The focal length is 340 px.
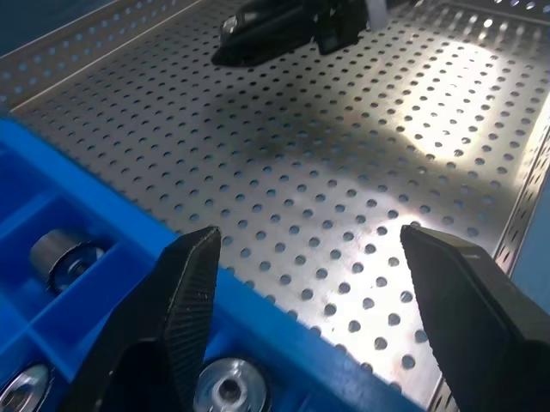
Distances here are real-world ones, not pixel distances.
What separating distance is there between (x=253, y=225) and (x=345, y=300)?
0.074m

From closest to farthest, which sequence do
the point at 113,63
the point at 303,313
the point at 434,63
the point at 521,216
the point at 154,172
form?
the point at 303,313 → the point at 521,216 → the point at 154,172 → the point at 434,63 → the point at 113,63

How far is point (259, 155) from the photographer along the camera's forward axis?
0.254 m

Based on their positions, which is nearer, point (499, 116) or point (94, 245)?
point (94, 245)

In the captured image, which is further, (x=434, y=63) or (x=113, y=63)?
(x=113, y=63)

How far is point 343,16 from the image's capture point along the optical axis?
216 millimetres

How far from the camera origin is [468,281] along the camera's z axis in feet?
0.230

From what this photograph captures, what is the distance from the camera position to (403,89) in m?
0.286

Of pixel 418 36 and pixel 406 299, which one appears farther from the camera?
pixel 418 36

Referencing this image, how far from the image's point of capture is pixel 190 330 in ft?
0.244

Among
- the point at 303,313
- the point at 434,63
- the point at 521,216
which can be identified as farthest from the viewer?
the point at 434,63

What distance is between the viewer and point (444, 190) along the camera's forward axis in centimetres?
22.2

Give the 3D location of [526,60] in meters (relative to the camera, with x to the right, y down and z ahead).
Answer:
(0.221, -0.131, 0.295)

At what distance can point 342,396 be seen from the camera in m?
0.109

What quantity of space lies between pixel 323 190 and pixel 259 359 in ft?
0.392

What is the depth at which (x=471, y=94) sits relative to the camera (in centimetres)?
27.6

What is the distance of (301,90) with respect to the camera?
29.8 cm

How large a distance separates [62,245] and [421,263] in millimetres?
175

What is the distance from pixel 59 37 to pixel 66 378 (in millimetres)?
316

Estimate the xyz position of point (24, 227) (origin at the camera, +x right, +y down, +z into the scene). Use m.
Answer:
(-0.141, 0.011, 0.188)

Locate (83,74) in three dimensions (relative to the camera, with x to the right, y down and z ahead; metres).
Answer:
(-0.196, -0.138, 0.343)

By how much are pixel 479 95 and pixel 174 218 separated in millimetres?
260

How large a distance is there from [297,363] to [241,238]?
4.23 inches
